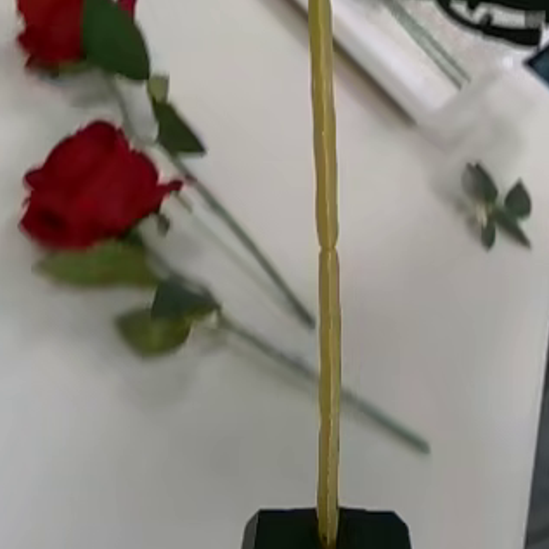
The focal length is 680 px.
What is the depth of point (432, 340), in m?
0.544
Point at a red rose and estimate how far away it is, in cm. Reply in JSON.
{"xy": [92, 184], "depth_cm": 36.7}
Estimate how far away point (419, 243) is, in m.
0.618
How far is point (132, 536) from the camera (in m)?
0.328
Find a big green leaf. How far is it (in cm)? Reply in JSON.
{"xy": [109, 38], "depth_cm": 45.6}
